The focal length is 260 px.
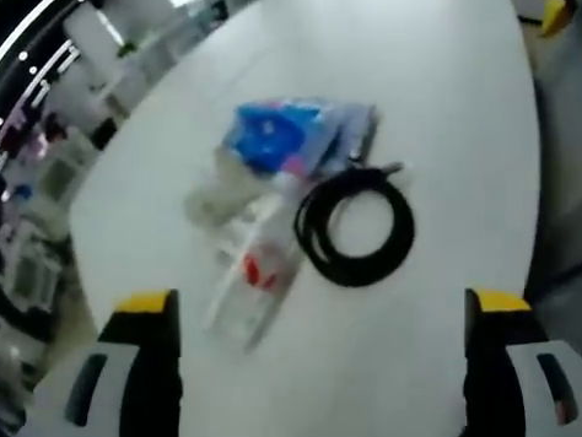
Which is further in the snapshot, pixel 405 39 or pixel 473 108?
pixel 405 39

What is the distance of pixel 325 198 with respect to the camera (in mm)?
255

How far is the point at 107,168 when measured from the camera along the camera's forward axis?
25.92 inches

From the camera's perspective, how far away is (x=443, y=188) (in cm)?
21.7

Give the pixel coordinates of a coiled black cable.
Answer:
[355, 226]

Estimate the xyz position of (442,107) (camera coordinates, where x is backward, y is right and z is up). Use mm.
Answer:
(-255, 182, 131)

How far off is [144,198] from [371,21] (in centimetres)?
60.0

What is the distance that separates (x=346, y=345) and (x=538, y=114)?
0.332 m

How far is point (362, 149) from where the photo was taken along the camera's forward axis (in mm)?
281

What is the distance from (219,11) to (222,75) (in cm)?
224.0

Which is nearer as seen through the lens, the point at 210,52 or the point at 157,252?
the point at 157,252

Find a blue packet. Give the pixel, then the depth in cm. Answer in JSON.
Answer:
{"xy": [283, 135], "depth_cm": 29.6}

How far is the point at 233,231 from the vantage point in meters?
0.232

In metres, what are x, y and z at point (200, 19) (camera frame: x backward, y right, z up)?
(-2.047, -1.039, 2.044)

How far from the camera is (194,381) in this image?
0.238m

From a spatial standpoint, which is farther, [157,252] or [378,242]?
[157,252]

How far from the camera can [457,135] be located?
0.760 ft

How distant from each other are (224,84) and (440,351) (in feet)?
2.045

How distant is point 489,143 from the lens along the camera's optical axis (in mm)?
209
